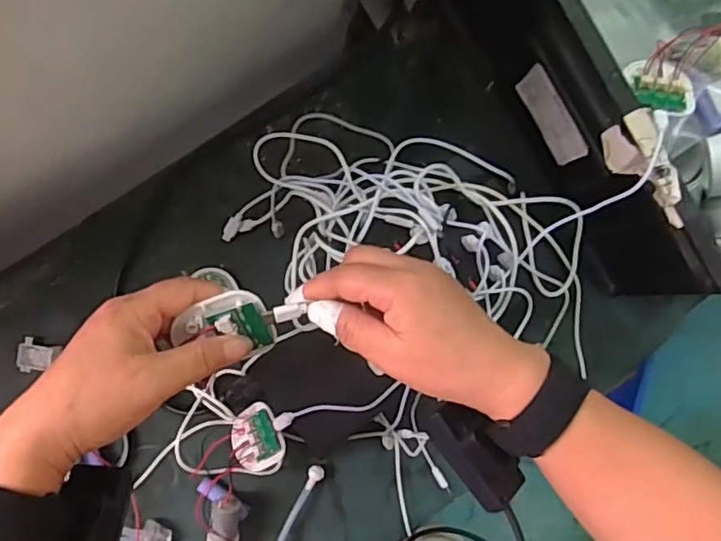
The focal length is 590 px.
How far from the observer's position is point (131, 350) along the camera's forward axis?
306 mm

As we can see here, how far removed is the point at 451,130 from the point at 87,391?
409 mm

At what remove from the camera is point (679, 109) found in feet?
1.330

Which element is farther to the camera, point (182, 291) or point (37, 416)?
point (182, 291)

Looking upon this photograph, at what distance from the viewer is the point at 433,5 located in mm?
556

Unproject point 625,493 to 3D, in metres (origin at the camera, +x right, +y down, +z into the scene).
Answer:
(0.139, 0.117, 0.305)

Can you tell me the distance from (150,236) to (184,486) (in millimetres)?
226

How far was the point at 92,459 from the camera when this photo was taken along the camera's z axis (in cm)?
50.3

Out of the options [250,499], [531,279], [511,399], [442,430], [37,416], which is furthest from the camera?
[250,499]

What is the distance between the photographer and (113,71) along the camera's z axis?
1.577ft

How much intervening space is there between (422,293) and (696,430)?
1.297 m

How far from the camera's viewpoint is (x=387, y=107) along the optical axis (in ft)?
1.797

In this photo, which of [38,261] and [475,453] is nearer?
[475,453]

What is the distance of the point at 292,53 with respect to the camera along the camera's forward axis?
2.044 ft

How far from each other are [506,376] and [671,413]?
4.081 ft

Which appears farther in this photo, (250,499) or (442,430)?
(250,499)

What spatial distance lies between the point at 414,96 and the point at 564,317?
245 millimetres

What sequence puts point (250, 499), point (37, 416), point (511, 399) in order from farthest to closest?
point (250, 499)
point (511, 399)
point (37, 416)

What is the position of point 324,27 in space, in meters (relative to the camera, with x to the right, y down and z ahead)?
(-0.037, -0.250, 0.620)

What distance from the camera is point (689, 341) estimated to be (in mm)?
1352

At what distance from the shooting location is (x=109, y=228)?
0.532m

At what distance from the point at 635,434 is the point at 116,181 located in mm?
523

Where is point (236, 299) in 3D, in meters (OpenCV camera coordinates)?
(-0.071, 0.017, 0.340)
